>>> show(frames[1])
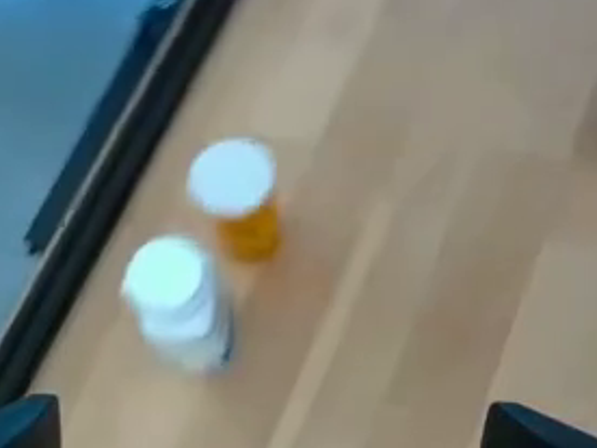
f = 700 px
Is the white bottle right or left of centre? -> left
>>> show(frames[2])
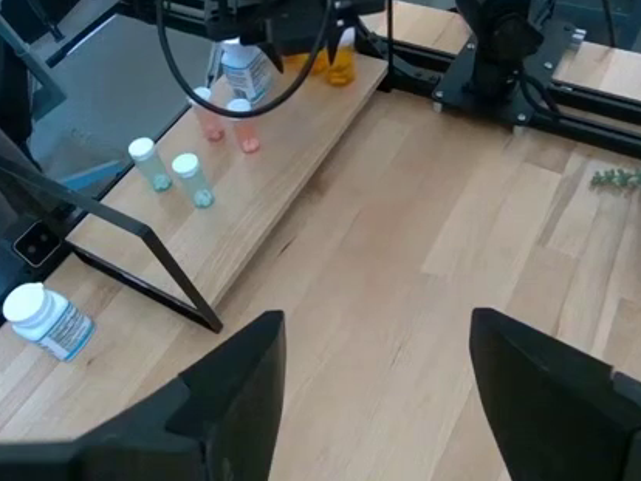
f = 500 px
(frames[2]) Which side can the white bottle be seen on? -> left
